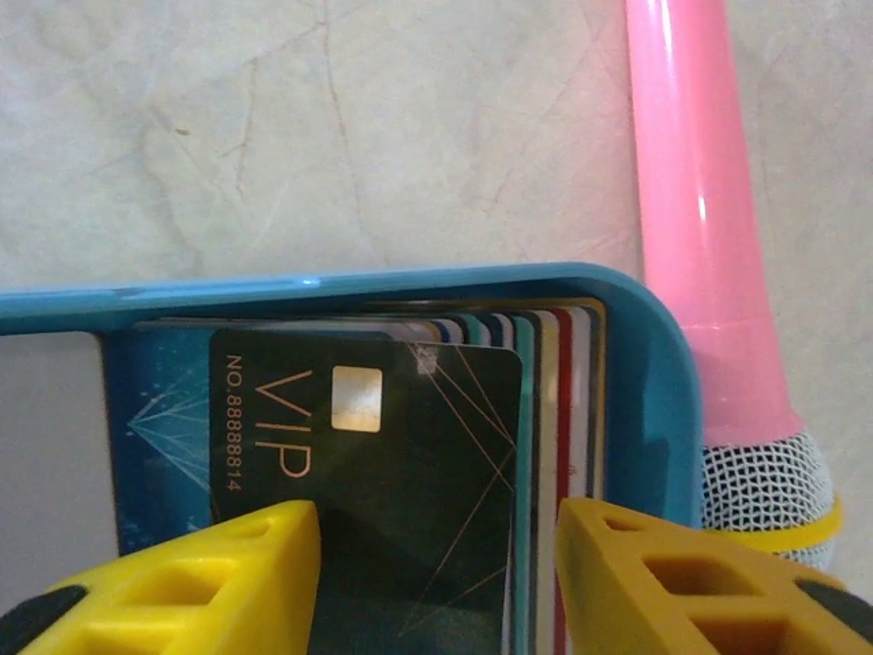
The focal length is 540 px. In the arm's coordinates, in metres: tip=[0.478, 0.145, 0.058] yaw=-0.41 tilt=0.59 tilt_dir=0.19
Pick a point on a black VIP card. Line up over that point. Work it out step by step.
Black VIP card: pixel (396, 450)
Going straight down, the gripper lands at: (438, 531)
Offset right in the picture ~ -0.006 m
Offset up in the picture ~ 0.015 m
Picture right, in the arm's axes = (cos(yaw), sin(yaw)) = (cos(-0.41), sin(-0.41)) = (0.917, -0.399)
Picture up, in the arm's axes = (-sin(yaw), cos(yaw)) = (0.399, 0.917)
Move = offset right * picture right + offset up * picture up = -0.006 * (0.917, -0.399) + 0.015 * (0.399, 0.917) = (0.000, 0.016) m
Target = tip + move = (0.478, 0.145) + (0.000, 0.016) = (0.478, 0.161) m
Distance to move = sqrt(0.000**2 + 0.016**2) = 0.016 m
Lined up already (within 0.02 m)? 0.016 < 0.02, so yes
